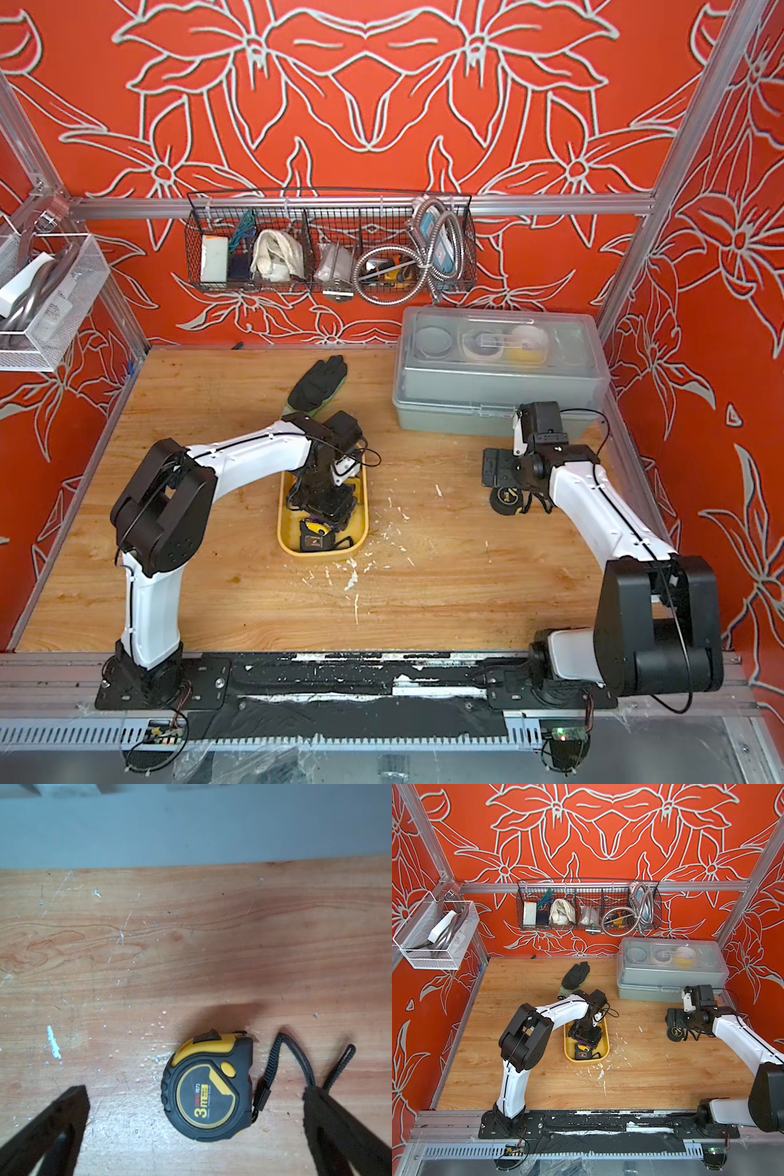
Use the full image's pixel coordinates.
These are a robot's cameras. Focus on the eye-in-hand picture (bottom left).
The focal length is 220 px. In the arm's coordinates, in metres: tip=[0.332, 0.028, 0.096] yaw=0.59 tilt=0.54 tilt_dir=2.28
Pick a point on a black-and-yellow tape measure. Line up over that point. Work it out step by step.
Black-and-yellow tape measure: pixel (209, 1100)
Where the gripper would land: (205, 1063)
Offset right in the picture ≈ 0.003 m
Offset up in the picture ≈ -0.022 m
Picture right, in the arm's axes = (cos(yaw), sin(yaw)) = (cos(0.59), sin(0.59)) = (0.831, 0.556)
Picture up, in the arm's axes = (-sin(yaw), cos(yaw)) = (-0.556, 0.831)
Move = offset right × picture right + offset up × picture up = 0.003 × (0.831, 0.556) + (-0.022) × (-0.556, 0.831) = (0.015, -0.017) m
New position = tip + move = (0.332, 0.028) + (0.015, -0.017) = (0.347, 0.011) m
Distance to move = √(0.015² + (-0.017)²) = 0.023 m
Lined up before the move (within 0.02 m)? 0.023 ≥ 0.02, so no
